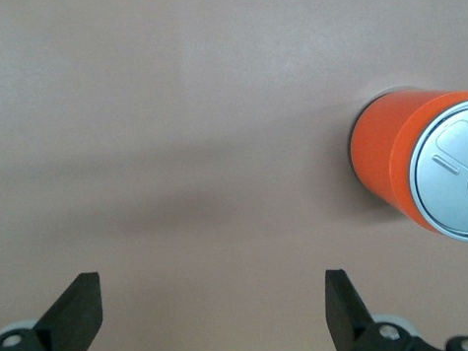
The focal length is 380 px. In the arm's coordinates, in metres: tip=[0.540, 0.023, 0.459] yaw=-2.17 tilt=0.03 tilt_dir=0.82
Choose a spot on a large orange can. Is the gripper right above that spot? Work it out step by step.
Large orange can: pixel (453, 169)
Spot straight below the gripper: (236, 142)
Error right in the image ≈ 0.247 m
Error up in the image ≈ -0.007 m
Image right, in the arm's axes = (cos(yaw), sin(yaw)) = (cos(-2.17), sin(-2.17)) = (-0.564, -0.826)
Image up, in the arm's axes = (-sin(yaw), cos(yaw)) = (0.826, -0.564)
Move = error right * image right + error up * image up = 0.247 * (-0.564, -0.826) + (-0.007) * (0.826, -0.564) = (-0.145, -0.200) m
Goal = tip + move = (0.540, 0.023) + (-0.145, -0.200) = (0.395, -0.177) m
Distance to move = sqrt((-0.145)^2 + (-0.200)^2) = 0.247 m
Lined up (within 0.02 m)? 0.247 >= 0.02, so no
